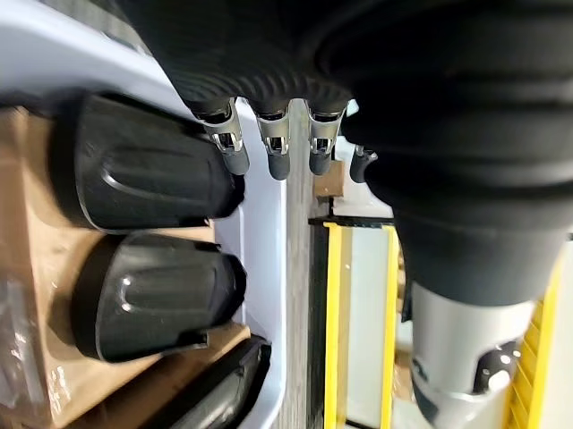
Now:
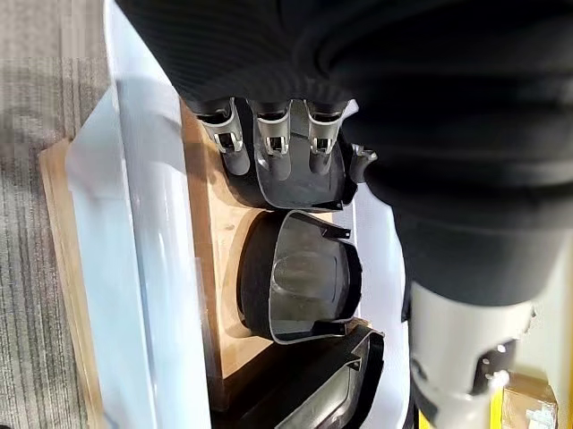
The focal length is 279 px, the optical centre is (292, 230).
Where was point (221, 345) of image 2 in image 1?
[47, 369]
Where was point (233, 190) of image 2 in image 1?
[65, 212]
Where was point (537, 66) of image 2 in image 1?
on the gripper
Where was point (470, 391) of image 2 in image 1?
on the gripper
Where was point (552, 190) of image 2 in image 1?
on the gripper
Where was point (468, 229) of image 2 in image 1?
on the gripper
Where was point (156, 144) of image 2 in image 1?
out of view
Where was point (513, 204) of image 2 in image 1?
on the gripper
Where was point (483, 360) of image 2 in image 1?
on the gripper
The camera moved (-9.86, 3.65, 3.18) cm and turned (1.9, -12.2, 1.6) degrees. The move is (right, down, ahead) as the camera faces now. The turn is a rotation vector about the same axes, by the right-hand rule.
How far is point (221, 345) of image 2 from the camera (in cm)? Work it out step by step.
Match in image 1: (47, 369)
Lens distortion: small
With the camera's turn undone = (47, 369) rotated by (-1.9, 12.2, -1.6) degrees = (137, 365)
Disparity in x = 137 - 221 = -84 px
Pixels from centre = 137 - 292 = -155 px
Depth = (focal length · move right - pixels from centre · move ahead) / disparity = (279 · (-9.86) - (-155) · 3.18) / (-84) = (-2750.94 - (-492.9)) / (-84) = -2258.04 / (-84) = 26.9 cm
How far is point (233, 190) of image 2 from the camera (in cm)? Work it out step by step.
Match in image 1: (65, 212)
Lens distortion: small
With the camera's turn undone = (65, 212) rotated by (-1.9, 12.2, -1.6) degrees = (150, 228)
Disparity in x = 150 - 233 = -83 px
Pixels from centre = 150 - 292 = -142 px
Depth = (focal length · move right - pixels from centre · move ahead) / disparity = (279 · (-9.86) - (-142) · 3.18) / (-83) = (-2750.94 - (-451.56)) / (-83) = -2299.38 / (-83) = 27.7 cm
